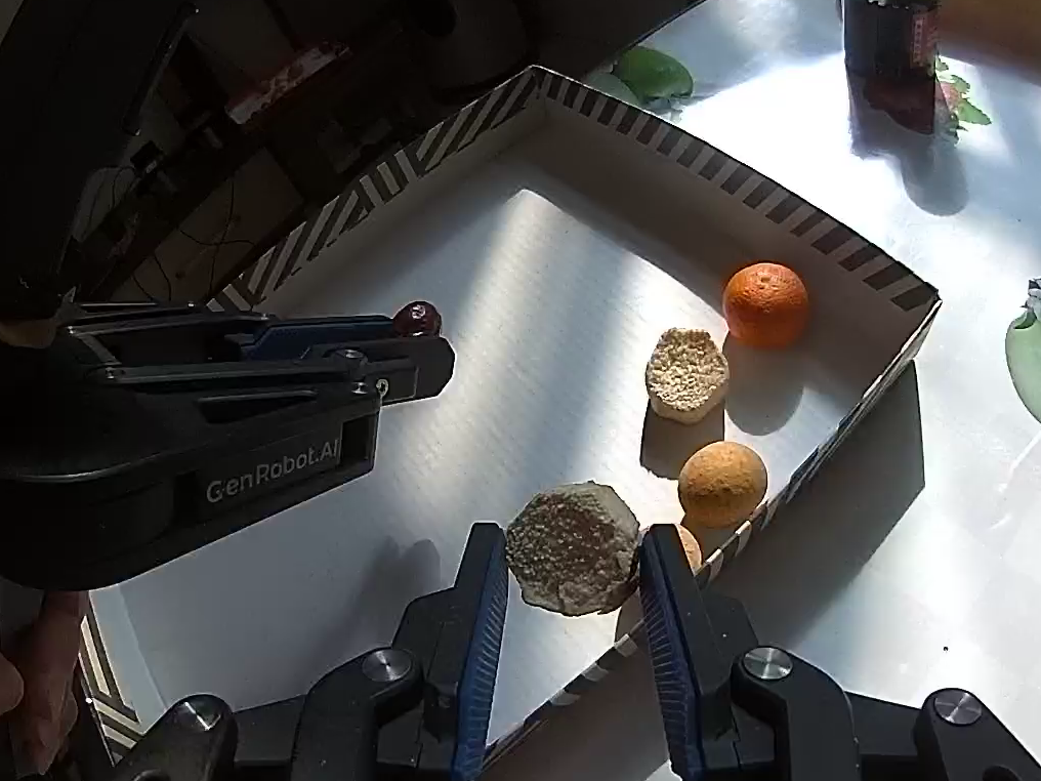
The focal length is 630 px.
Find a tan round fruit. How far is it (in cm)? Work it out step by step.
Position in the image: (723, 478)
Endpoints: (678, 484), (766, 484)
Size in pixels = 766 - 678 = 88 px
Actual size ~ 2.7 cm
Distance from the camera = focal length * actual size / size in pixels = 630 * 2.7 / 88 = 19.3 cm
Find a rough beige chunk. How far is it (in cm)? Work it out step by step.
Position in the image: (570, 546)
Endpoints: (570, 485), (577, 615)
Size in pixels = sqrt((577 - 570)**2 + (615 - 485)**2) = 130 px
Actual size ~ 2.5 cm
Distance from the camera = focal length * actual size / size in pixels = 630 * 2.5 / 130 = 12.1 cm
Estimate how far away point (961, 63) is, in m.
0.292
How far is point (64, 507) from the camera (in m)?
0.064
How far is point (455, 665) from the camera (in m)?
0.081
